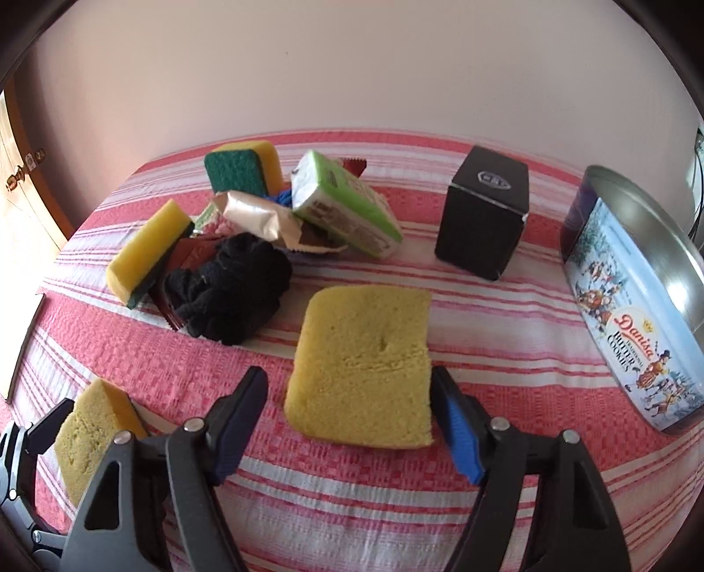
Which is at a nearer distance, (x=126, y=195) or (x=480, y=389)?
(x=480, y=389)

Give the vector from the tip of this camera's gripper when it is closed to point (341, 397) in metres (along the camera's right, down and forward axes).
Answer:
(-0.003, -0.001, -0.033)

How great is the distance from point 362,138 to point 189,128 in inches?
13.19

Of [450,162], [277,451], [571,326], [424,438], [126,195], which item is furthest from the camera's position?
[126,195]

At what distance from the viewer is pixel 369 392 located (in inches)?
3.80

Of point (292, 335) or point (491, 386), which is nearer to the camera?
point (491, 386)

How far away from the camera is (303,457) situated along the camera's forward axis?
0.348 feet

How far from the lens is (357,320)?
0.371 ft

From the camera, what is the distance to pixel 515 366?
122 millimetres

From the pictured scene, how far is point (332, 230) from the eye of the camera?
14.7cm

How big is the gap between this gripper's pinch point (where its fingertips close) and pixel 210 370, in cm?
7.6

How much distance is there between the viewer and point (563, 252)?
16.7 cm

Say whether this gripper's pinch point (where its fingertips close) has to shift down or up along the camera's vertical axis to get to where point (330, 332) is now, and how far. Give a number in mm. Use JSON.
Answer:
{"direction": "up", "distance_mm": 24}

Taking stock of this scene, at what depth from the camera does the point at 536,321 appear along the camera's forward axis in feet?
0.444

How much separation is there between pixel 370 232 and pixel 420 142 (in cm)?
24.7

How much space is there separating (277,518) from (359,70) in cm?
46.1

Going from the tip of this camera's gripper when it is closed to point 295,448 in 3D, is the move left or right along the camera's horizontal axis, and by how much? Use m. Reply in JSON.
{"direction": "left", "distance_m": 0.024}

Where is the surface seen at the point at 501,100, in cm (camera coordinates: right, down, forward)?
(22.7, -29.2, 26.0)

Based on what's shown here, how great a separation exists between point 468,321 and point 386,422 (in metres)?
0.080

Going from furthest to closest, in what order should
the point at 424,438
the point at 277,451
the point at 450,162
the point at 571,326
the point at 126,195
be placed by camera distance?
1. the point at 126,195
2. the point at 450,162
3. the point at 571,326
4. the point at 277,451
5. the point at 424,438

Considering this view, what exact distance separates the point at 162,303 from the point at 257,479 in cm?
12.5

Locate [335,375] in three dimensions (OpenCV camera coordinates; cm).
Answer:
(-0.3, 2.8, 10.1)

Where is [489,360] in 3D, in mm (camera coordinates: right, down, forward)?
(76, 31, 125)

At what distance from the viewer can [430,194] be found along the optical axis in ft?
0.727

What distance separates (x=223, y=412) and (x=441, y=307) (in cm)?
12.2

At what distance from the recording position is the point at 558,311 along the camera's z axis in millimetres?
138

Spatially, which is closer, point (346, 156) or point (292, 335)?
point (292, 335)
